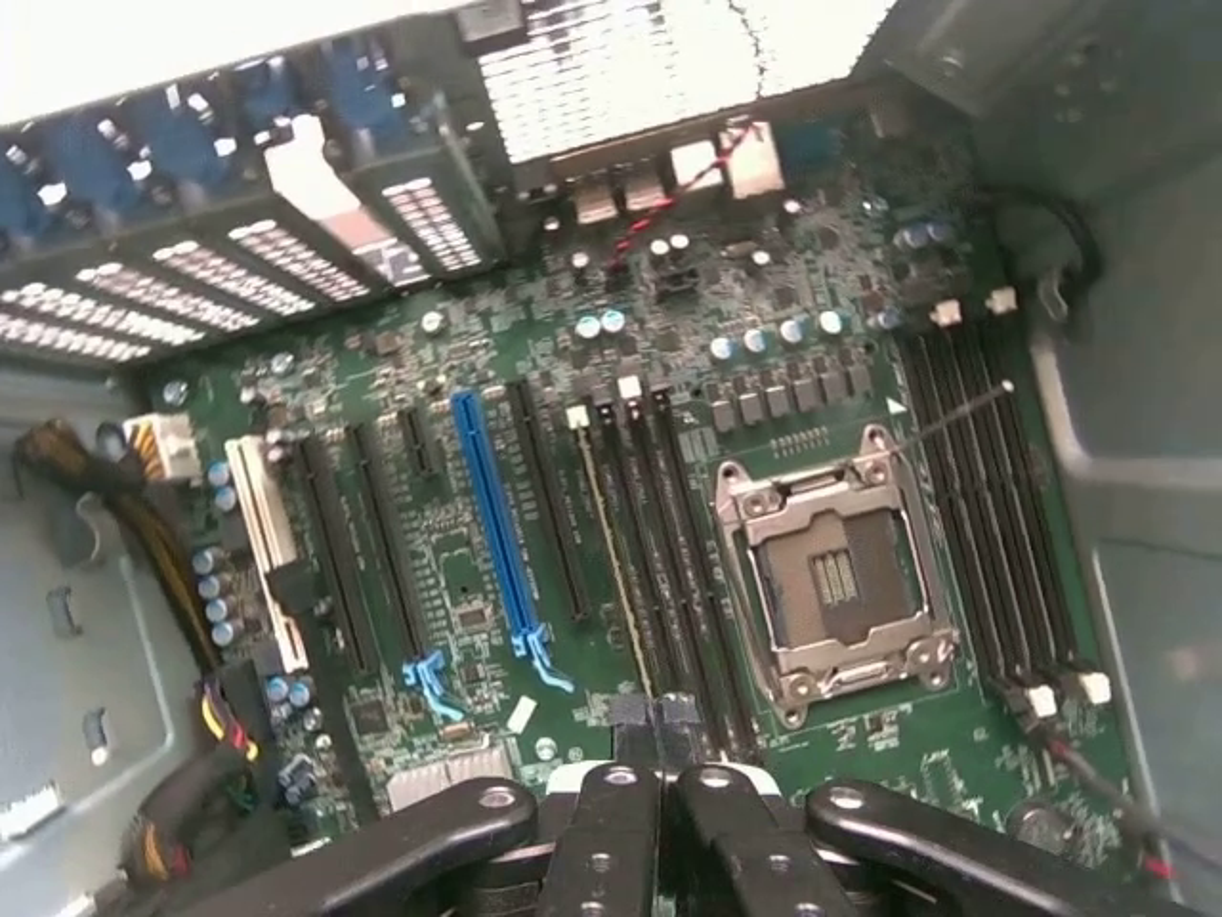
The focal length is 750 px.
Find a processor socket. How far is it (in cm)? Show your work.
Position in the image: (829, 545)
Edge pixels: (806, 471), (864, 688)
Apparent span = √((864 - 806)² + (688 - 471)²) = 225 px
True span ≈ 8.4 cm
Depth = focal length × true span / apparent span = 750 × 8.4 / 225 = 28.0 cm
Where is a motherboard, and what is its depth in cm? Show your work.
Position in the image: (728, 463)
Edge pixels: (265, 683), (1054, 476)
Apparent span = √((1054 - 265)² + (683 - 476)²) = 816 px
True span ≈ 30.4 cm
Depth = focal length × true span / apparent span = 750 × 30.4 / 816 = 27.9 cm
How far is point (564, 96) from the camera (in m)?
0.206
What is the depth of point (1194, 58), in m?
0.183
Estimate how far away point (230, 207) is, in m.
0.174
